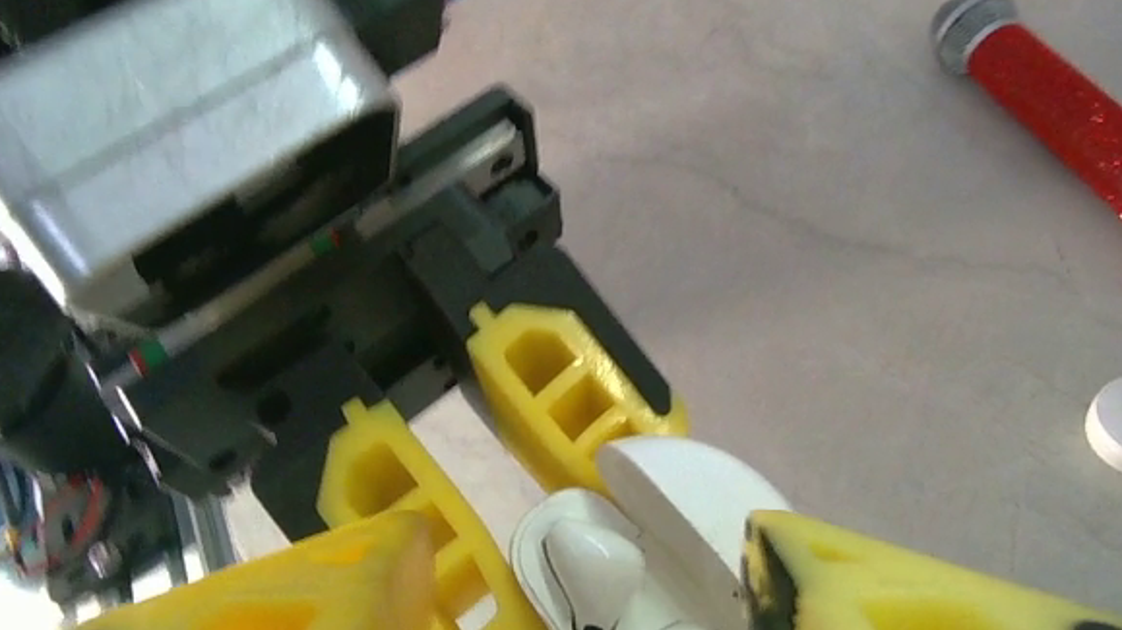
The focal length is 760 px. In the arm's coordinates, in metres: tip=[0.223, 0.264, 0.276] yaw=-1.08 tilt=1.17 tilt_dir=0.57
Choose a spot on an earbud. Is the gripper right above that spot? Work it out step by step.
Earbud: at (593, 561)
Spot straight below the gripper: (630, 625)
Offset right in the picture ≈ -0.004 m
Offset up in the picture ≈ 0.008 m
Picture right, in the arm's axes = (cos(yaw), sin(yaw)) = (cos(-1.08), sin(-1.08)) = (0.471, -0.882)
Picture up, in the arm's axes = (-sin(yaw), cos(yaw)) = (0.882, 0.471)
Move = offset right · picture right + offset up · picture up = -0.004 · (0.471, -0.882) + 0.008 · (0.882, 0.471) = (0.005, 0.007) m
Target = tip + move = (0.223, 0.264) + (0.005, 0.007) = (0.228, 0.271) m
Distance to move = √(0.005² + 0.007²) = 0.009 m
Lined up (within 0.02 m)? 0.009 < 0.02, so yes
